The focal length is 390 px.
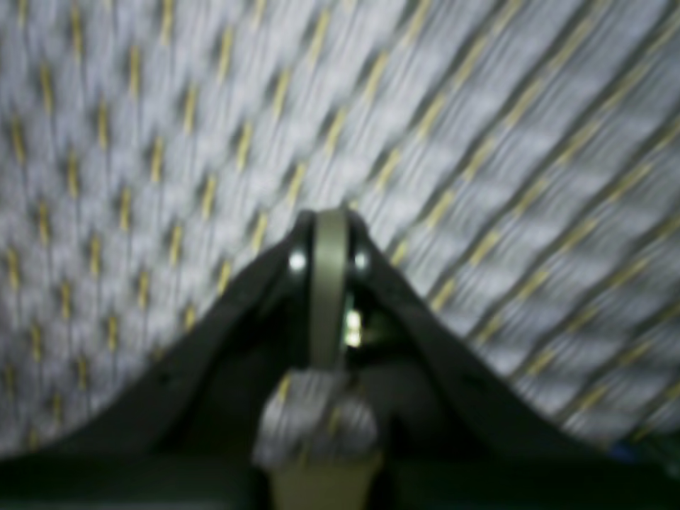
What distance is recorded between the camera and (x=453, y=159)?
0.158 metres

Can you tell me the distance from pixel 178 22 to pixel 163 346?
138mm

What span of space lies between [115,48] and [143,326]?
0.118 meters

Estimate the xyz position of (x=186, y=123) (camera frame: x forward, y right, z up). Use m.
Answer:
(0.156, -0.063, 0.054)

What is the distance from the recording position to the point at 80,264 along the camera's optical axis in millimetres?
168

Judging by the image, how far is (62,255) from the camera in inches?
6.57

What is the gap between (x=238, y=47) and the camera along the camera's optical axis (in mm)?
150

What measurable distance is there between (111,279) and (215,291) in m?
0.048

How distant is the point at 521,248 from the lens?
0.165 meters

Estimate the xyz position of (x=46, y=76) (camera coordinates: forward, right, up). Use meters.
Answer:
(0.151, -0.121, 0.073)

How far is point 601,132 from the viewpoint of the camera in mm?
155

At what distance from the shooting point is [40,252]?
0.166m

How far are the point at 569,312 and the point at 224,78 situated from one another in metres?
0.174

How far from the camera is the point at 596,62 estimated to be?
0.150m

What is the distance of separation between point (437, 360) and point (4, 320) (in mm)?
207

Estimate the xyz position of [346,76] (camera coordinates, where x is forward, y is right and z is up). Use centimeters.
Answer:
(15.3, 0.2, 7.0)

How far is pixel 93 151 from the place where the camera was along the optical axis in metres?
0.158

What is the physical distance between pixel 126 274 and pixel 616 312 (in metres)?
0.215
